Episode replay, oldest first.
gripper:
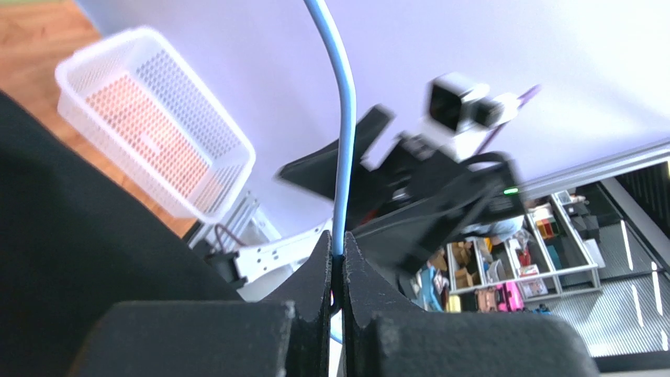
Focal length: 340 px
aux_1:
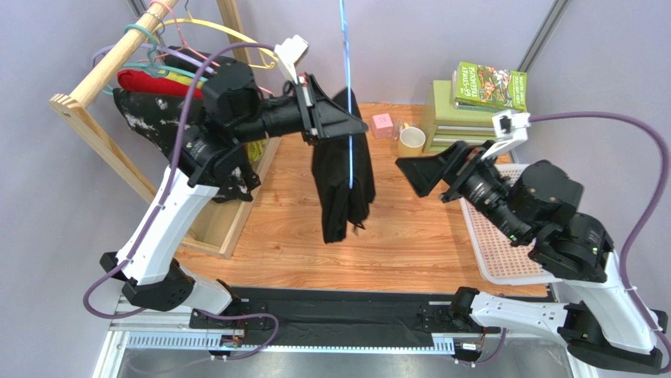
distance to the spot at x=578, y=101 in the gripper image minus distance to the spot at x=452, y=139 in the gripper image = 34.0 cm
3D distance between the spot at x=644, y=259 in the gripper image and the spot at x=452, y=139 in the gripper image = 465.7 cm
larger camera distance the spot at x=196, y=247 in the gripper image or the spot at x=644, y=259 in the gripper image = The spot at x=644, y=259 in the gripper image
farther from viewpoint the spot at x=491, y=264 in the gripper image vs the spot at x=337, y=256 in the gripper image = The spot at x=491, y=264 in the gripper image
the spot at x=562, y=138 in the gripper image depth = 67.4 cm
